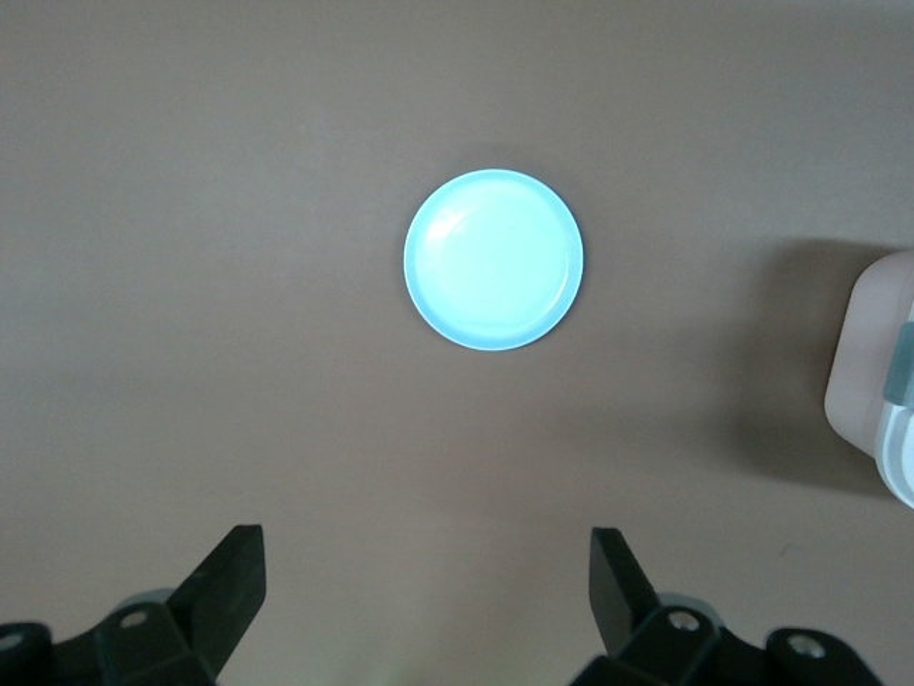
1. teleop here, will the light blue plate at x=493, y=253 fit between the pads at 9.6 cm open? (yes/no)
No
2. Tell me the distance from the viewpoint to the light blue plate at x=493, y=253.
58.2 cm from the camera.
